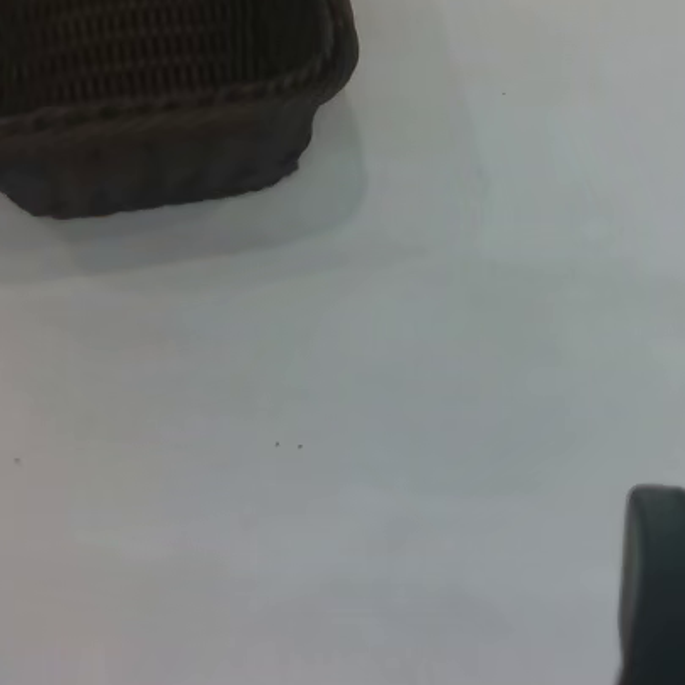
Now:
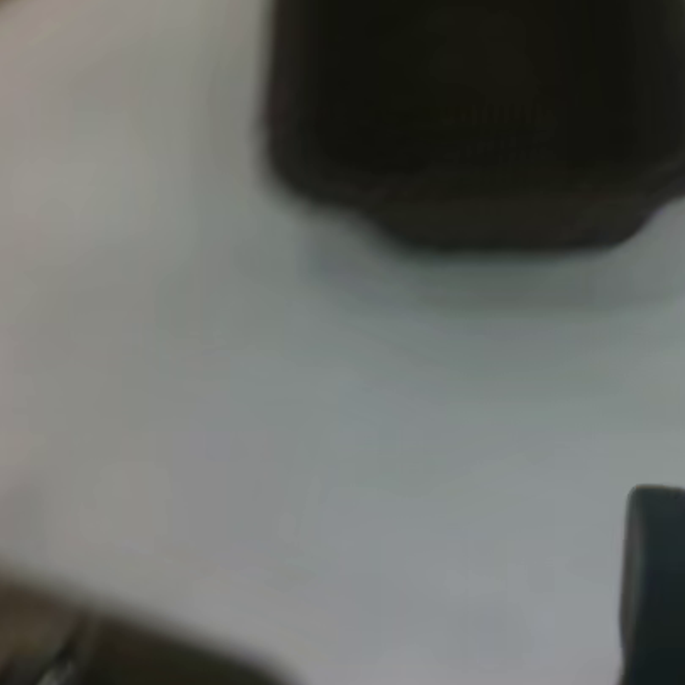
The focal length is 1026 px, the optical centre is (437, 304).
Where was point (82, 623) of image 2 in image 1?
out of view
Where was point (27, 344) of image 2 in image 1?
out of view
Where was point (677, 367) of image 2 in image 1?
[347, 278]
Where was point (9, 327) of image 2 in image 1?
out of view
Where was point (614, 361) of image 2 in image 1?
[287, 281]
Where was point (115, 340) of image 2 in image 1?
out of view
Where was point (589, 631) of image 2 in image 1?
[292, 536]
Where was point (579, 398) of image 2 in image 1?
[256, 321]
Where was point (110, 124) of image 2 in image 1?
out of view
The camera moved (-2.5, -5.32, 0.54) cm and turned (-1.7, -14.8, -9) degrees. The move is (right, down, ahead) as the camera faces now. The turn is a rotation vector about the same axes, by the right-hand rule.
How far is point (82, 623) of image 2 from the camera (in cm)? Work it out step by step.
Match in image 1: out of view, so can't triangulate
Estimated depth ≈ 43.8 cm
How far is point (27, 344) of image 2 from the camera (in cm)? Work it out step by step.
Match in image 1: out of view, so can't triangulate
Estimated depth ≈ 50.3 cm
